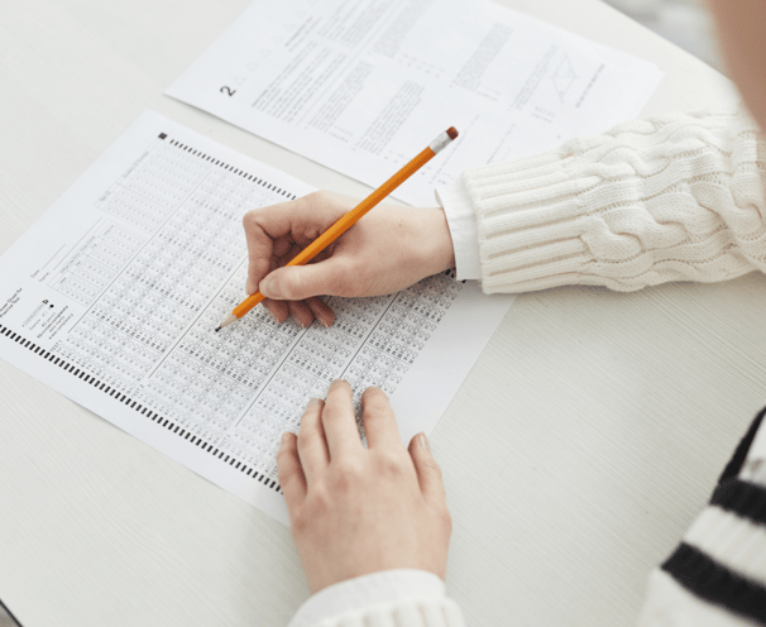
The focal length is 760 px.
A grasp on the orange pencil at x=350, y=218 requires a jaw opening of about 0.7 centimetres.
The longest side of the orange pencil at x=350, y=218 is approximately 17.8 centimetres.
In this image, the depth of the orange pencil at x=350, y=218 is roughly 43.0 centimetres.
